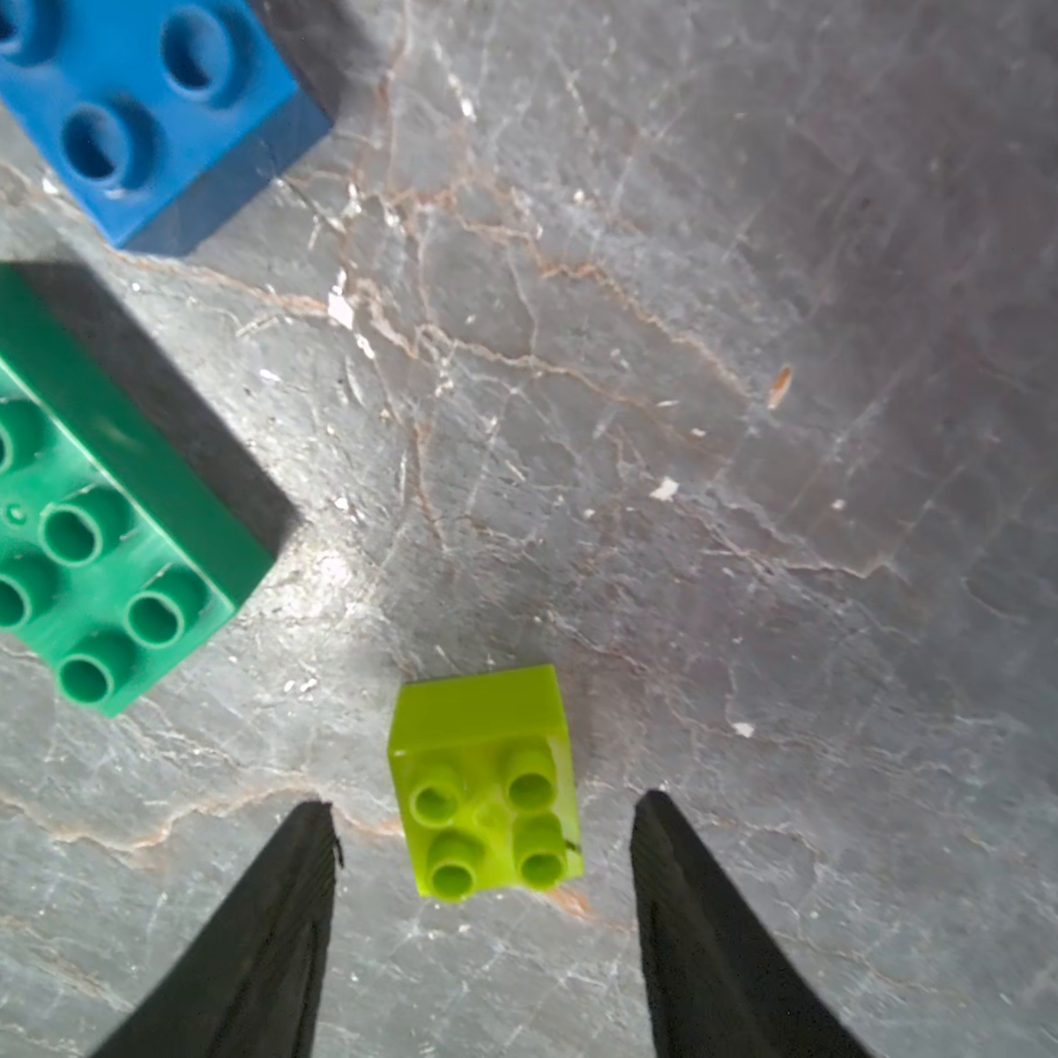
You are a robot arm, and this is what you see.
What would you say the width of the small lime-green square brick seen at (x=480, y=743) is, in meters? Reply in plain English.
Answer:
The width across the small lime-green square brick seen at (x=480, y=743) works out to 0.030 m.
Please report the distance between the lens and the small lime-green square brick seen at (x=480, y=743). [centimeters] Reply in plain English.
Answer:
In camera coordinates, the small lime-green square brick seen at (x=480, y=743) has a depth of 10.0 cm.
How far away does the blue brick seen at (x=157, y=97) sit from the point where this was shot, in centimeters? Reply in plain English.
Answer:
From where the picture was taken, the blue brick seen at (x=157, y=97) is about 7.4 cm away.
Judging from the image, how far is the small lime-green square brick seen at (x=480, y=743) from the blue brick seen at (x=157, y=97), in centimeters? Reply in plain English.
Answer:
Taking depth into account, the small lime-green square brick seen at (x=480, y=743) and the blue brick seen at (x=157, y=97) are 9.8 cm apart.
